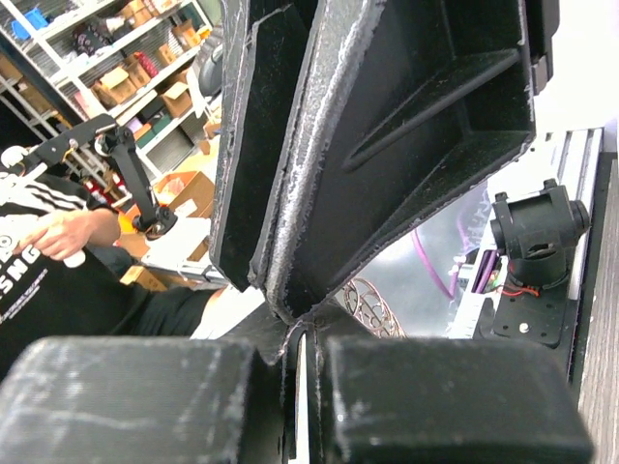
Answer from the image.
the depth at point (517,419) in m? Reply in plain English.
Its depth is about 0.030 metres.
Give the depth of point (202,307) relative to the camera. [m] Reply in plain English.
About 0.883 metres from the camera.
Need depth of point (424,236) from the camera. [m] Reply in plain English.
0.626 metres, roughly.
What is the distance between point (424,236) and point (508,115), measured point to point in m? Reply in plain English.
They're about 0.545 metres apart.
